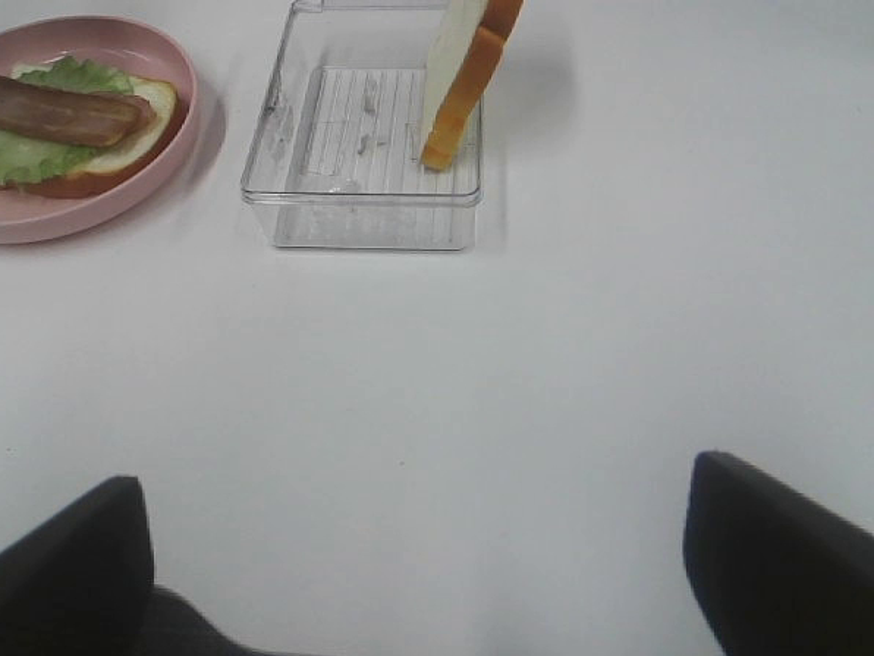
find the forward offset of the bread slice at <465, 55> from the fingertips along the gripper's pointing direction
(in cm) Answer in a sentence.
Moving straight along its axis, the tool tip reaches the level of the bread slice at <465, 55> after 31.3 centimetres.
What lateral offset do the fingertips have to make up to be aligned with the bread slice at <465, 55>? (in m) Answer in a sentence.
The left-right offset of the bread slice at <465, 55> with respect to the end effector is 0.039 metres right.
